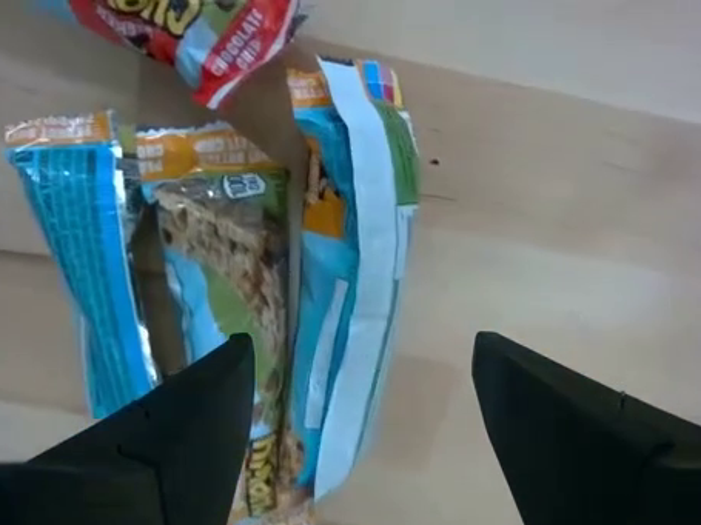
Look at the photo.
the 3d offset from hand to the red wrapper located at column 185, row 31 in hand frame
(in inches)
I'd say 1.7 inches to the left, 2.7 inches up and 1.2 inches forward.
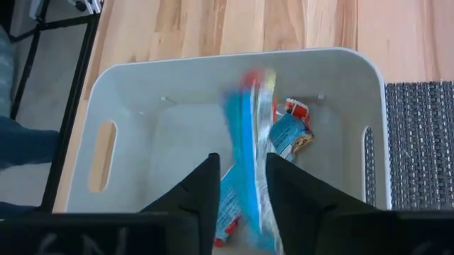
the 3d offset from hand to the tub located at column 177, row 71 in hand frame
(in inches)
I'd say 1.8 inches to the left, 1.3 inches up and 3.2 inches forward.
